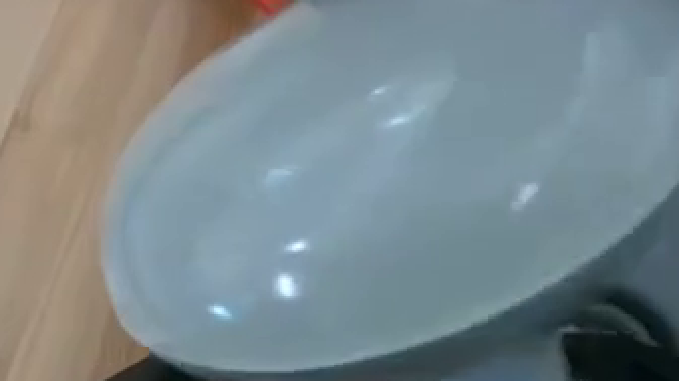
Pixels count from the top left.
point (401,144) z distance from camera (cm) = 8.3
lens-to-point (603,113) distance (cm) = 8.2
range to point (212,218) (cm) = 8.5
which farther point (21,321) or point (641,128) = point (21,321)
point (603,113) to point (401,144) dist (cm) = 2.5
